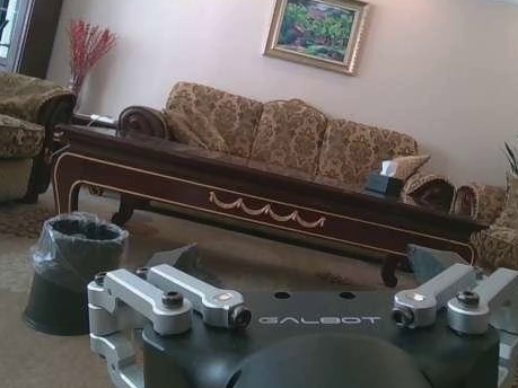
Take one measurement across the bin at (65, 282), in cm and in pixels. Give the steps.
Actual size ≈ 35.3 cm
Endpoints: (45, 332), (94, 215)
Apparent size = √((94 − 45)² + (332 − 215)²) = 127 px
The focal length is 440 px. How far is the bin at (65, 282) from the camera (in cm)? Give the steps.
Distance from the camera = focal length × actual size ÷ apparent size = 440 × 35.3 ÷ 127 = 122.3 cm
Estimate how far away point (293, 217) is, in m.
1.72
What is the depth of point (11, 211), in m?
2.17
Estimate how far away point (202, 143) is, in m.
3.01
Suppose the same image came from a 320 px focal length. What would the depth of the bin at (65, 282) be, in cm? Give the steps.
Distance from the camera = focal length × actual size ÷ apparent size = 320 × 35.3 ÷ 127 = 88.9 cm
